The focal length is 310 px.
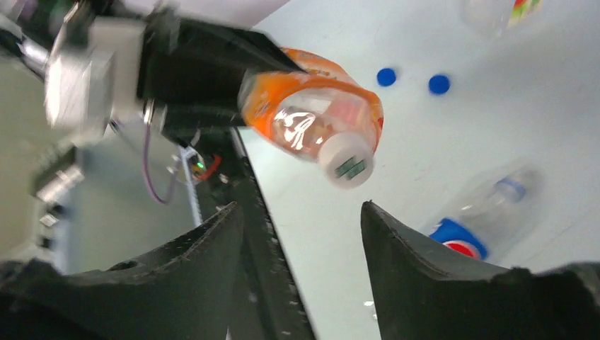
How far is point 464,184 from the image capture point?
39.7 centimetres

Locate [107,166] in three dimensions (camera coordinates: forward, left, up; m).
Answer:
(0.712, 0.461, 0.010)

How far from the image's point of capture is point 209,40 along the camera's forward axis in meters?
0.20

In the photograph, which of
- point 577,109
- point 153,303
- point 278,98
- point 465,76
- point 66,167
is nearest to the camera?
point 153,303

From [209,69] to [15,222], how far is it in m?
0.84

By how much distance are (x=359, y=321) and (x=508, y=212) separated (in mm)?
226

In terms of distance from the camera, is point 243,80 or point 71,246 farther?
point 71,246

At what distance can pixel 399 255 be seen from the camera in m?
0.09

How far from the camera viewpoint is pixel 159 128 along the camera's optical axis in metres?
0.21

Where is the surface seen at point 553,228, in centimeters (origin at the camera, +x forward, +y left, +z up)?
(34.2, -28.5, -6.6)

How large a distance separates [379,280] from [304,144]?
0.338ft

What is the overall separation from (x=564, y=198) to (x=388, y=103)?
0.26m

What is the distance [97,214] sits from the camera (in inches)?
25.88

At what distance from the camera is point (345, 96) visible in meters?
0.20

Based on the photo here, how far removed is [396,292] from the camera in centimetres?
9.0

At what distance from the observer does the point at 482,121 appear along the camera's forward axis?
0.42 meters

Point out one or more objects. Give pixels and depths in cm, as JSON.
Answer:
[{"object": "white bottle cap", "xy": [346, 161], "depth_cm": 17.0}, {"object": "Pepsi bottle", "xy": [488, 212], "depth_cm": 37.3}, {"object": "orange label", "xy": [262, 102], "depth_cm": 20.8}]

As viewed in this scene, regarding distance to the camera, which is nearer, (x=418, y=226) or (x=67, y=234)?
(x=418, y=226)
